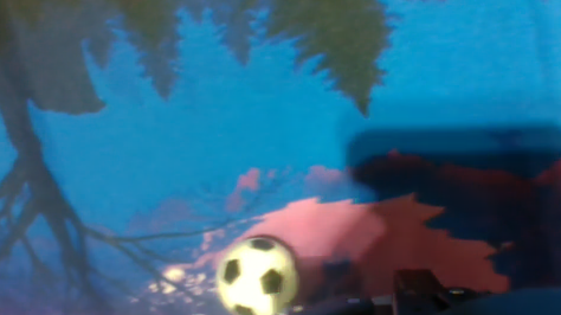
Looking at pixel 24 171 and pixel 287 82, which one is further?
pixel 24 171

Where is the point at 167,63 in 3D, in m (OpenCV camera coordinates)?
(-0.048, -0.041, 0.236)

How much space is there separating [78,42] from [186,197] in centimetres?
8.1

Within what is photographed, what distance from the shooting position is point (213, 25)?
0.230m

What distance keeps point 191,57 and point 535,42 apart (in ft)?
0.471

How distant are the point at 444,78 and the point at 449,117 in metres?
0.017

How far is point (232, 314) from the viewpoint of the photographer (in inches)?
9.90

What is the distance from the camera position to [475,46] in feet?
0.705

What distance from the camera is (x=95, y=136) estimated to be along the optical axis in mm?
247

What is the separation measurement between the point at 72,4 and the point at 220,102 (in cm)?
7.5

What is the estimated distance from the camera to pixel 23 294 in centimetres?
26.8

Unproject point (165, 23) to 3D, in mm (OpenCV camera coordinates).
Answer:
(-49, -57, 233)

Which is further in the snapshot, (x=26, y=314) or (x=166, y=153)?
(x=26, y=314)

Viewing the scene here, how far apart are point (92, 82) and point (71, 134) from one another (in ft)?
0.085

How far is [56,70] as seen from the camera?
245 mm

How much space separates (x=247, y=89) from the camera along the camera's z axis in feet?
0.763

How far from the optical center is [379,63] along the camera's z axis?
222mm

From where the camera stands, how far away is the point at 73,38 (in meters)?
0.241

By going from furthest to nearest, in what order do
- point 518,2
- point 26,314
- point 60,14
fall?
point 26,314
point 60,14
point 518,2

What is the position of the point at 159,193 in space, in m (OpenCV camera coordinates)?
(-0.055, 0.016, 0.247)

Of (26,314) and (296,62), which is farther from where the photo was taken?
(26,314)

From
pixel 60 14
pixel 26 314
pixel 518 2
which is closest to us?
pixel 518 2

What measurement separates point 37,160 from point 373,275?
0.161 meters
